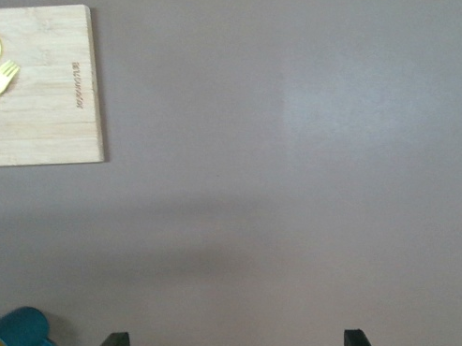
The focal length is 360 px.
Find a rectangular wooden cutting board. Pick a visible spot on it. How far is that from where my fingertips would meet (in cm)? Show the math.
Where the fingertips would meet: pixel (238, 334), depth ≈ 16.4 cm
Rectangular wooden cutting board: pixel (45, 121), depth ≈ 56.0 cm
Ahead = object depth - fingertip depth = 56.0 - 16.4 = 39.6 cm
Right of the fingertips ≈ -32.8 cm
Down from the fingertips ≈ -18.7 cm
Distance = sqrt(ahead^2 + right^2 + down^2) = sqrt(39.6^2 + (-32.8)^2 + (-18.7)^2) = 54.7 cm
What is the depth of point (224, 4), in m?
0.546
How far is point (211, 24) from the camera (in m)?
0.551
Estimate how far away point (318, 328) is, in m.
0.619
